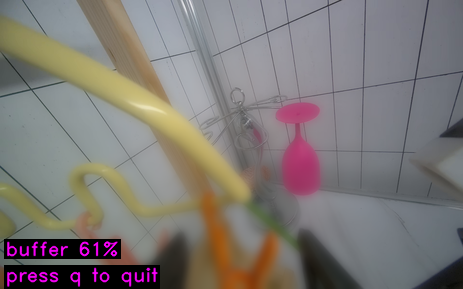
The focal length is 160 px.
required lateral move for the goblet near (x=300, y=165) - right
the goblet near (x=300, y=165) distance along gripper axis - 20.7 centimeters
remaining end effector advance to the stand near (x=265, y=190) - 25.7 centimeters
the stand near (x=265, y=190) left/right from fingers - right by 6.7 centimeters
